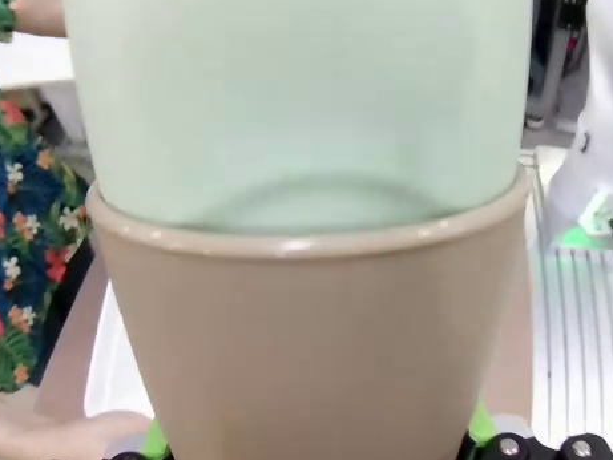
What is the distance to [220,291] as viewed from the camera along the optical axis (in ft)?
0.20

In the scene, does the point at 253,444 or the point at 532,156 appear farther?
the point at 532,156

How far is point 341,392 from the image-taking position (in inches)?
2.78

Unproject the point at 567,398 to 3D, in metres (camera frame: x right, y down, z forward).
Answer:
(0.388, 0.244, 0.611)

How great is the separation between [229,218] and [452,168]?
0.101ft

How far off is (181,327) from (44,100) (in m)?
2.82

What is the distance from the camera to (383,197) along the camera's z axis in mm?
62

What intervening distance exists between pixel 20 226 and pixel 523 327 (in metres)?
0.69

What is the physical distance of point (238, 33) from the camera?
0.05 metres

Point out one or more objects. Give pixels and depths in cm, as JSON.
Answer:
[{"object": "mint cup", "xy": [294, 57], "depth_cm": 5.3}]

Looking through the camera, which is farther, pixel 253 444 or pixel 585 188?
pixel 585 188

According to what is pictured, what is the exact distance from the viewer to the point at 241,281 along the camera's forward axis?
0.199ft

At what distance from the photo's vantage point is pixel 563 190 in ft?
2.57

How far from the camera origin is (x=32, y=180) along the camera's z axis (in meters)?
0.64

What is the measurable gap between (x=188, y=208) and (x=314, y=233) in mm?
17

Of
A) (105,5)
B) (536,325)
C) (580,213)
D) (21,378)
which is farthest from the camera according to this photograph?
(580,213)

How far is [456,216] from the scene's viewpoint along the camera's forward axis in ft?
0.21

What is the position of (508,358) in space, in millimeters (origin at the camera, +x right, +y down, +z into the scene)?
(239, 148, 520)
